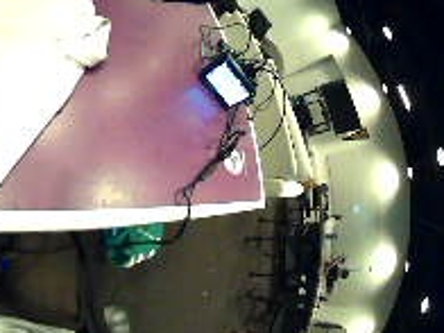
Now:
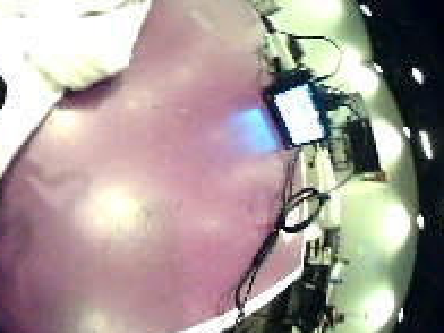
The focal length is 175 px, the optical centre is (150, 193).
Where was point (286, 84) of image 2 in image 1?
[215, 64]
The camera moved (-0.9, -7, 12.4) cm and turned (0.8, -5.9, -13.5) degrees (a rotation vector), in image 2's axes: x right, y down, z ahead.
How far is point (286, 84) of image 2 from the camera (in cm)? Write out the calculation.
Same point in image 1: (215, 64)
Lens distortion: too large to triangulate
Estimated depth ≈ 30.7 cm
